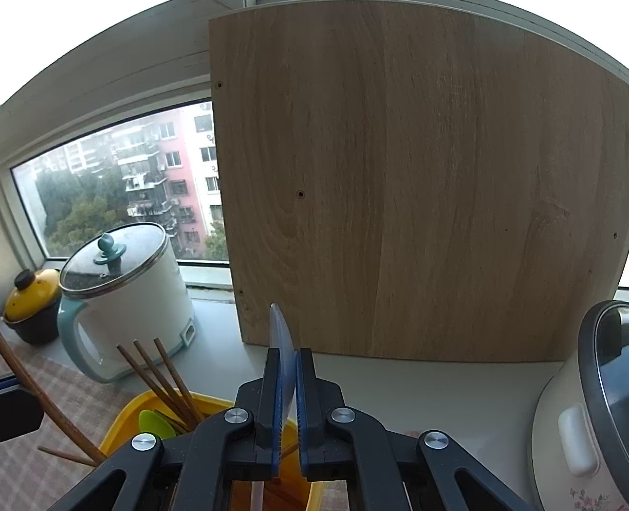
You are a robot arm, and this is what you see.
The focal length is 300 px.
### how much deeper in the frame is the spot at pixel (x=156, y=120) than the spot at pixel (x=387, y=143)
Approximately 11.9 centimeters

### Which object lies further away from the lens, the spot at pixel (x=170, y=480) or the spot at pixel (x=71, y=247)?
The spot at pixel (x=71, y=247)

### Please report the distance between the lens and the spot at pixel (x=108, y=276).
Approximately 28.8 centimeters

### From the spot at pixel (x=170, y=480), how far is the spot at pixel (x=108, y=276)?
Approximately 30.9 centimeters

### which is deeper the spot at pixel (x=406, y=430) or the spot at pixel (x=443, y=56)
The spot at pixel (x=406, y=430)

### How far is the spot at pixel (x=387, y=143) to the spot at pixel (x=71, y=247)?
Approximately 72.3 centimeters

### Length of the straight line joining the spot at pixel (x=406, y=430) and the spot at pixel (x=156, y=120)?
Approximately 54.1 centimeters

